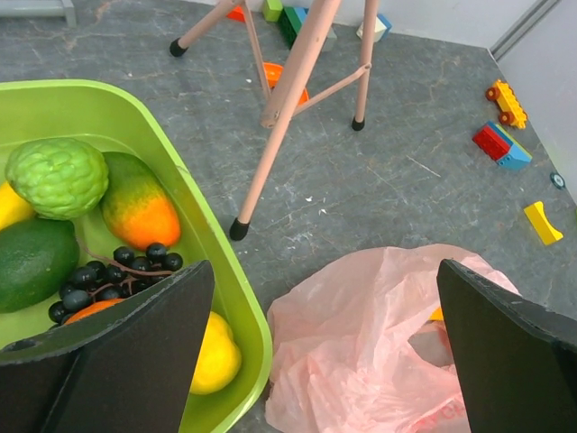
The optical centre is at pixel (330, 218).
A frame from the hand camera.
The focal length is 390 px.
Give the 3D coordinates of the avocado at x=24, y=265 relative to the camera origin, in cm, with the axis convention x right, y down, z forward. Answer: -24.2, 3.8, 30.7
